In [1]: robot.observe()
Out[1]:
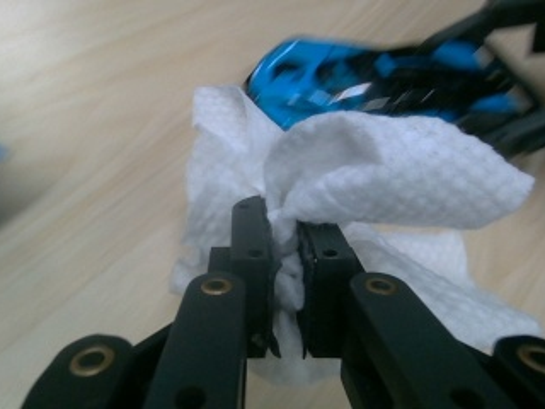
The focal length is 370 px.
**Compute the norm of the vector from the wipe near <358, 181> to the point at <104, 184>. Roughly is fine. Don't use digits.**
eleven centimetres

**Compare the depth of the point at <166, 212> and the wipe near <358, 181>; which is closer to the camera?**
the wipe near <358, 181>

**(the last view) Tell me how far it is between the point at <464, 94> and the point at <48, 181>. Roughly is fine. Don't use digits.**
twenty centimetres

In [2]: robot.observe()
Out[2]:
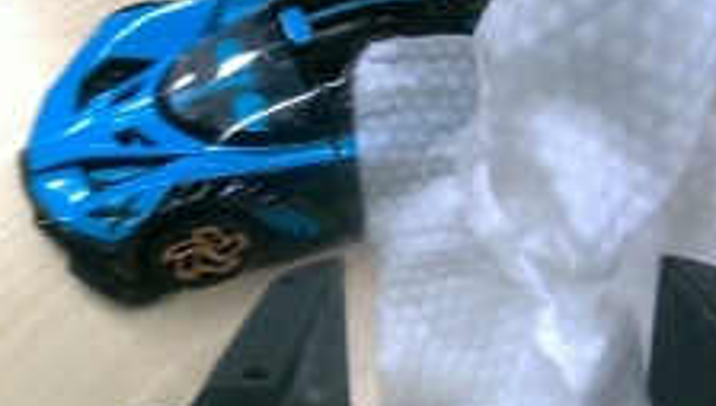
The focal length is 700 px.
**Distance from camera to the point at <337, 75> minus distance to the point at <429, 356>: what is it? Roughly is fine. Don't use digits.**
three centimetres

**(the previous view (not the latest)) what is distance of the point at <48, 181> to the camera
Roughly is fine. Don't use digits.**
fourteen centimetres

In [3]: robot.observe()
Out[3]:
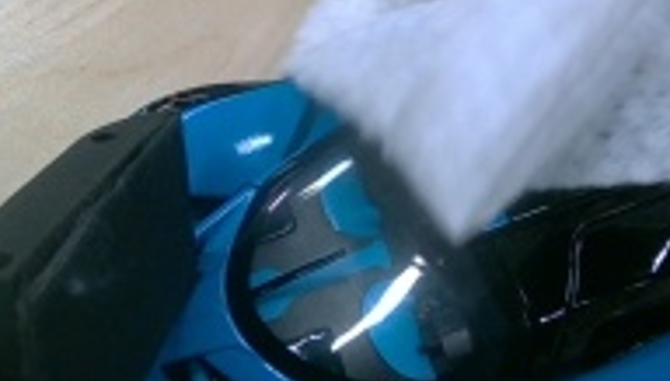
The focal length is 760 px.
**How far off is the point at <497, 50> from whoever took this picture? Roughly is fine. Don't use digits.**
nine centimetres

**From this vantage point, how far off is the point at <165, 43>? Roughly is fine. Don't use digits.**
fifteen centimetres

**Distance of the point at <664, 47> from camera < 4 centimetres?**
no

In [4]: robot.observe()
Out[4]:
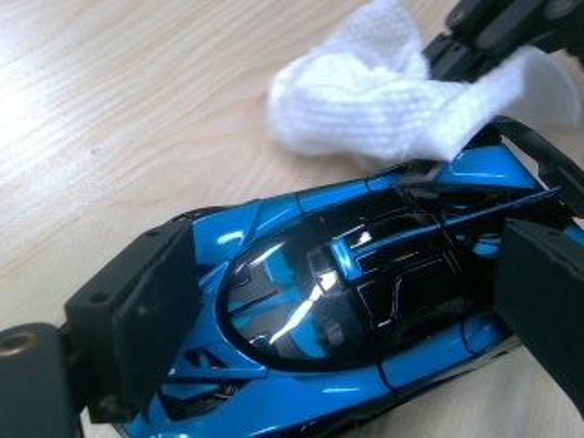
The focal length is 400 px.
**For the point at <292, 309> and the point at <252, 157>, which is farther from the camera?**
the point at <252, 157>

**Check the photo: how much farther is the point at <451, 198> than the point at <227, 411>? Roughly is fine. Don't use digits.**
three centimetres

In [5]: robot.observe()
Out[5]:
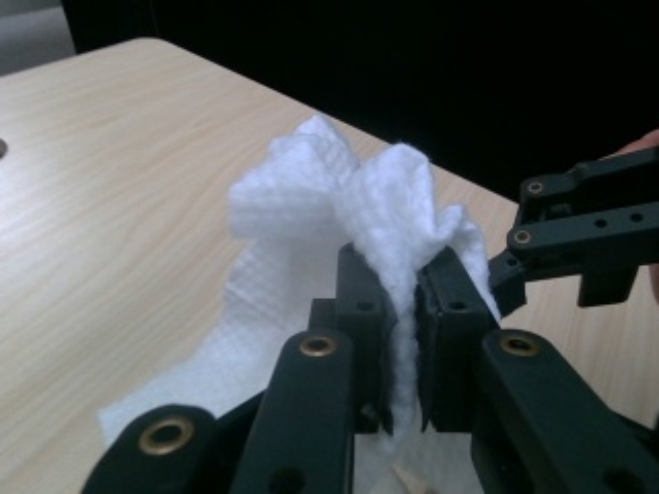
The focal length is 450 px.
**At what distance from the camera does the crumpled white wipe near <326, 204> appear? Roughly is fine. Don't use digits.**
eleven centimetres

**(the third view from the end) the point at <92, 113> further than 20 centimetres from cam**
no

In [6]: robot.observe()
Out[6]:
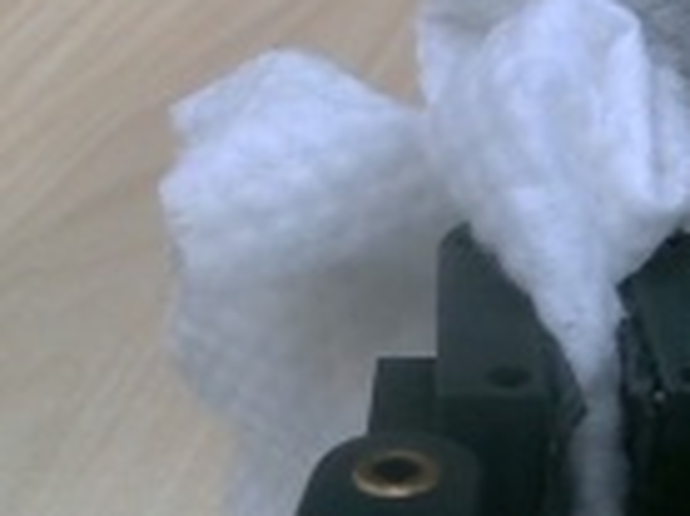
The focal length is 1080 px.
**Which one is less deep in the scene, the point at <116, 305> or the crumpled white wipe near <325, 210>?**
the crumpled white wipe near <325, 210>

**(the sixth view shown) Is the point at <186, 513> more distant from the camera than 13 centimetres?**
yes

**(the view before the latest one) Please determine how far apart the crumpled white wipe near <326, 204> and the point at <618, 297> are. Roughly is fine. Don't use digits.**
thirteen centimetres

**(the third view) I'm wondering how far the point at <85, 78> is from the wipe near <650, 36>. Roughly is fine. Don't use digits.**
ten centimetres

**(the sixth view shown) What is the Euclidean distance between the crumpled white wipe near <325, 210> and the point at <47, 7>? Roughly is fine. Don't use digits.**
twenty-two centimetres

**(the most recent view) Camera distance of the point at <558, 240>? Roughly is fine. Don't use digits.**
nine centimetres

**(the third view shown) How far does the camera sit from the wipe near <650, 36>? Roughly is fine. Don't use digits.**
nine centimetres

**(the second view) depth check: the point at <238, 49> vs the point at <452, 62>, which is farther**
the point at <238, 49>

